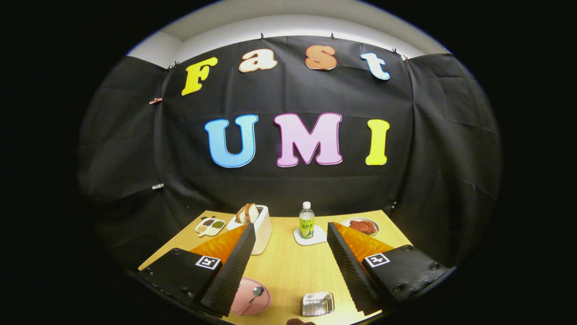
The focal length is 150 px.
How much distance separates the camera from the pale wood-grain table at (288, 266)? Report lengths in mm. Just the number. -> 427
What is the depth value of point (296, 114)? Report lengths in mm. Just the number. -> 734
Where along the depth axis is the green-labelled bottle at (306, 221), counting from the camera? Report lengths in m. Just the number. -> 0.550
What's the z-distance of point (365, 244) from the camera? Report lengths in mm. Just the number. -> 91
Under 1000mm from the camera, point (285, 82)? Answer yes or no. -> Yes.
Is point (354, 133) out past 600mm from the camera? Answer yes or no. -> Yes.
